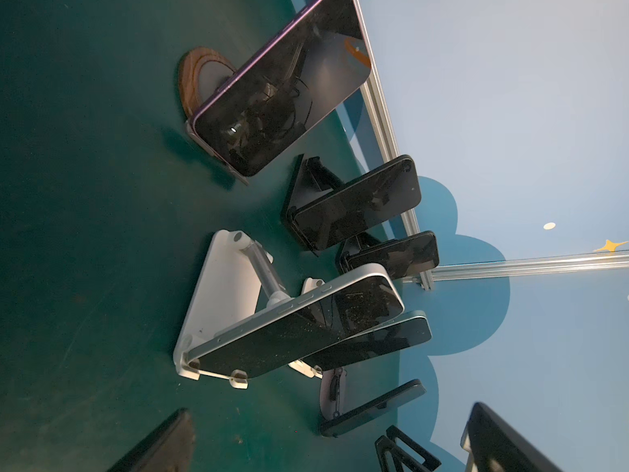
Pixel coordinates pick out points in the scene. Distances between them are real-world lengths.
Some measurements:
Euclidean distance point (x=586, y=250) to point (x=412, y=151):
56 cm
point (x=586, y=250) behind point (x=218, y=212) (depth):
42 cm
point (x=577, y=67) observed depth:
39 cm
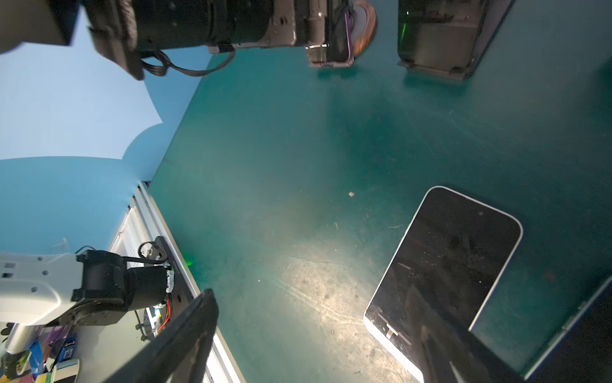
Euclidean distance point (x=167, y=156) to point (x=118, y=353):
41 cm
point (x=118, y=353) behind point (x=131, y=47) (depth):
32 cm
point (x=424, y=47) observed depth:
22 cm
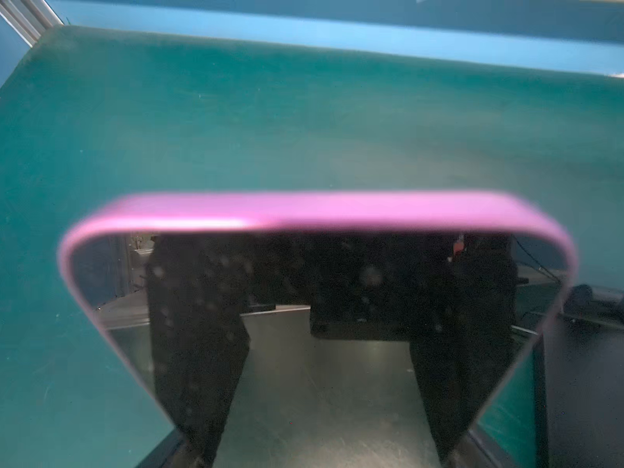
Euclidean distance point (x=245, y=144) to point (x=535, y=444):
25 cm
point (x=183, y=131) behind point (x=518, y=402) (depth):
9 cm
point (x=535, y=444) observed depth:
12 cm
